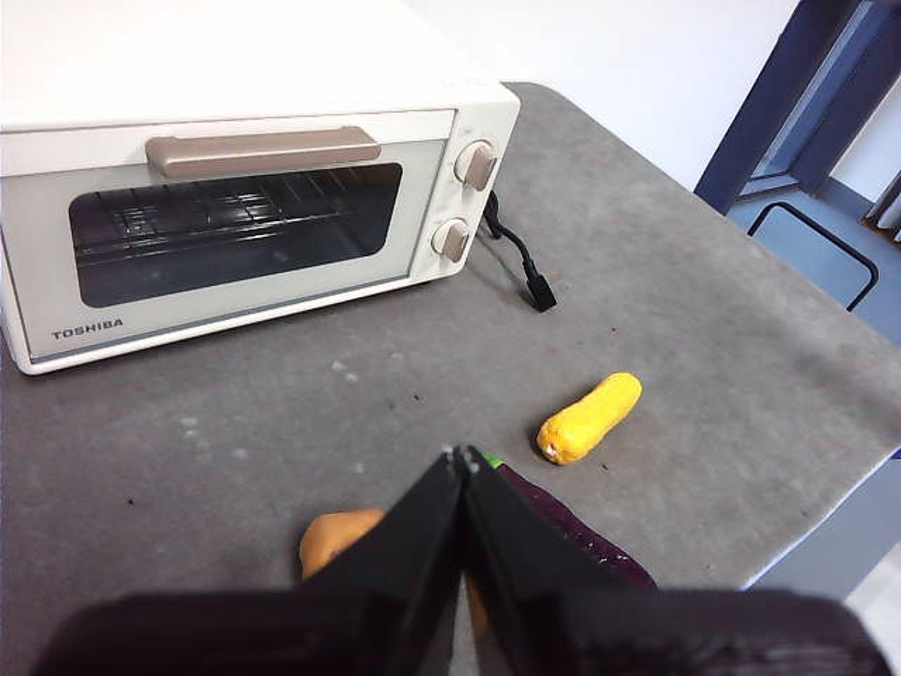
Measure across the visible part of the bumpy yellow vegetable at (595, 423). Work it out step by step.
True span ≈ 3.4 cm
Edge pixels: (579, 400), (604, 436)
Span in the image = √((604 - 579)² + (436 - 400)²) = 44 px
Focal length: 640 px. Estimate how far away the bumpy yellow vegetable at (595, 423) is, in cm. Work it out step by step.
Distance from the camera = focal length · true span / span in the image = 640 · 3.4 / 44 = 49.5 cm
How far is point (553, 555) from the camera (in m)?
0.086
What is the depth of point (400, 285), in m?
0.574
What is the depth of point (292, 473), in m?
0.441
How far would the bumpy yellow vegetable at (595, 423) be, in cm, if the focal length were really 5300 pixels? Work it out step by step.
Distance from the camera = focal length · true span / span in the image = 5300 · 3.4 / 44 = 409.5 cm
